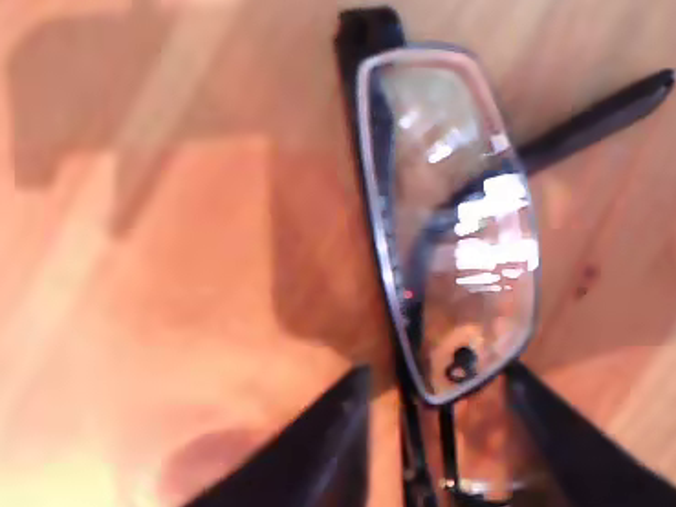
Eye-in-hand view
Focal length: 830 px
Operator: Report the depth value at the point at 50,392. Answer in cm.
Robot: around 14.7 centimeters
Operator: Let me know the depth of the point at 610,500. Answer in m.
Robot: around 0.087 meters
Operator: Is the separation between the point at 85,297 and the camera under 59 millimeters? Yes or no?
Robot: no
